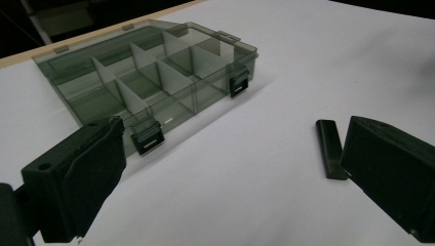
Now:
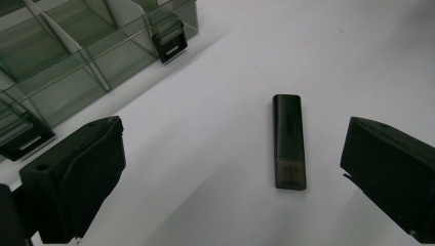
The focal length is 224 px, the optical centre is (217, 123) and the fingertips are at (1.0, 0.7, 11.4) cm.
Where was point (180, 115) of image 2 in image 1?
[249, 131]
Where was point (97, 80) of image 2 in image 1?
[192, 106]
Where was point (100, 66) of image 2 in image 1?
[197, 96]
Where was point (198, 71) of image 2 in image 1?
[257, 104]
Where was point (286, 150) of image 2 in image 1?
[331, 153]
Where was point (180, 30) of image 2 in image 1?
[246, 76]
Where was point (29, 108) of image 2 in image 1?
[156, 119]
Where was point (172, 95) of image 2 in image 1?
[242, 119]
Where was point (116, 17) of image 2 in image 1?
[195, 66]
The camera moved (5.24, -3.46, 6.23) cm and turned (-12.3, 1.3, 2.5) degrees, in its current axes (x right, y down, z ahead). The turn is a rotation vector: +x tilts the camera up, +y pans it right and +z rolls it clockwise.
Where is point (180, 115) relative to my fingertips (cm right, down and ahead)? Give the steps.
In image 1: (249, 131)
Lens distortion: small
Corrected for the turn = (249, 131) rotated by (12.3, -1.3, -2.5) degrees = (244, 81)
Disparity in x = 244 − 180 = 64 px
Pixels from centre = 244 − 217 = 27 px
Depth = (focal length × move right − pixels from centre × move ahead) ÷ disparity = (224 × 5.24 − 27 × 6.23) ÷ 64 = (1173.76 − 168.21) ÷ 64 = 1005.55 ÷ 64 = 15.7 cm
Right of the camera = (x − centre x) × depth ÷ focal length = (180 − 217) × 15.7 ÷ 224 = -2.6 cm
Down from the camera = (y − centre y) × depth ÷ focal length = (115 − 123) × 15.7 ÷ 224 = -0.6 cm
Offset = (right, down, depth) − fingertips = (-2.6, -0.6, 15.7) − (1.0, 0.7, 11.4) = (-3.6, -1.3, 4.3) cm
If I closed now, would that point be between the fingertips? no
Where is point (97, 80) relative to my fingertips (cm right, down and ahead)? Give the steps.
In image 1: (192, 106)
Lens distortion: small
Corrected for the turn = (192, 106) rotated by (12.3, -1.3, -2.5) degrees = (184, 57)
Disparity in x = 184 − 97 = 87 px
Pixels from centre = 184 − 217 = -33 px
Depth = (focal length × move right − pixels from centre × move ahead) ÷ disparity = (224 × 5.24 − (-33) × 6.23) ÷ 87 = (1173.76 − (-205.59)) ÷ 87 = 1379.35 ÷ 87 = 15.9 cm
Right of the camera = (x − centre x) × depth ÷ focal length = (97 − 217) × 15.9 ÷ 224 = -8.5 cm
Down from the camera = (y − centre y) × depth ÷ focal length = (80 − 123) × 15.9 ÷ 224 = -3.1 cm
Offset = (right, down, depth) − fingertips = (-8.5, -3.1, 15.9) − (1.0, 0.7, 11.4) = (-9.5, -3.8, 4.5) cm
If I closed now, would that point be between the fingertips? no
